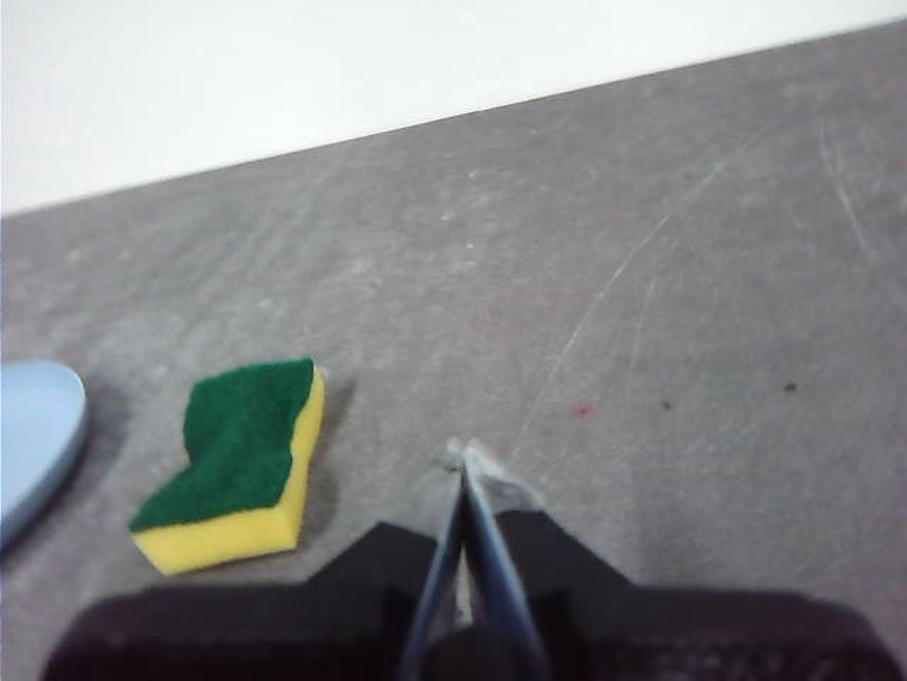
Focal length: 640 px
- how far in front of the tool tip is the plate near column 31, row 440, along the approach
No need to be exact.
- 22 centimetres
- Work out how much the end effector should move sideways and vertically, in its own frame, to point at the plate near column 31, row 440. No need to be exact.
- 26 centimetres left, then 12 centimetres down
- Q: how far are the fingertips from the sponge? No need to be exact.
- 18 centimetres
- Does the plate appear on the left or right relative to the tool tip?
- left
